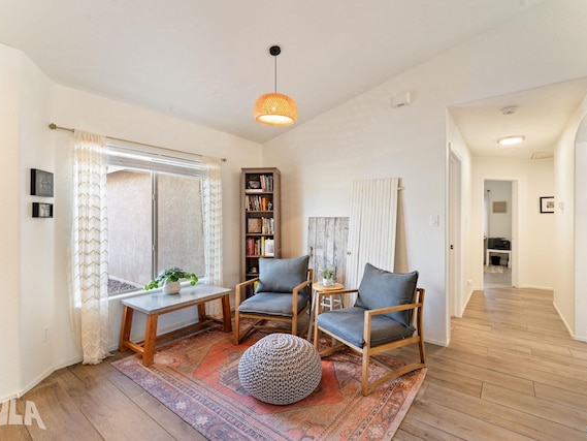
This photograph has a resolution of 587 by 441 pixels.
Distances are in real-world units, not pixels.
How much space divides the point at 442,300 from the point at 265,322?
2.07m

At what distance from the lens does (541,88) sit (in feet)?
7.85

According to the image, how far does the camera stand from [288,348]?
6.77ft

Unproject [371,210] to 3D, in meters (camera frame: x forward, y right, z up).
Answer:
(3.35, 0.95, 0.12)

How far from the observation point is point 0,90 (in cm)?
215

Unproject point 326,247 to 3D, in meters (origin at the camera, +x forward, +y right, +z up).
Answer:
(3.78, 0.45, -0.36)

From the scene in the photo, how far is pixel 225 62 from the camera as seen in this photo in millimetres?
2635

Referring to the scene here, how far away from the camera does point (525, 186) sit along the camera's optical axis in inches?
199

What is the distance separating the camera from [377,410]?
1.90 meters

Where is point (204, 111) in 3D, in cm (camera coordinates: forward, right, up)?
(338, -104, 129)

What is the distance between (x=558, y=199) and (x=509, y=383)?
2.89 metres

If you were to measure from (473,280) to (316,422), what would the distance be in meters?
4.48

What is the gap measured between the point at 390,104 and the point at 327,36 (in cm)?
116

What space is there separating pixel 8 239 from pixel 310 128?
330 centimetres

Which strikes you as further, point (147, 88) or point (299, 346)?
point (147, 88)

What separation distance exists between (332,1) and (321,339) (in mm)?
3081

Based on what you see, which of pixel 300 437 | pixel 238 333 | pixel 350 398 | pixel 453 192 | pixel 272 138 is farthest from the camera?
pixel 272 138

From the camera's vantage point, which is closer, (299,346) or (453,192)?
(299,346)

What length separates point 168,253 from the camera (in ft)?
11.5

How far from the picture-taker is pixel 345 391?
2.11 meters

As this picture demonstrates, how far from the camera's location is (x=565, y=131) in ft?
10.9

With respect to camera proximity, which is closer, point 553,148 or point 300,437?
point 300,437

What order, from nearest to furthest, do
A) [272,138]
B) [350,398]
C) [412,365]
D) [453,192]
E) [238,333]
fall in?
[350,398] < [412,365] < [238,333] < [453,192] < [272,138]
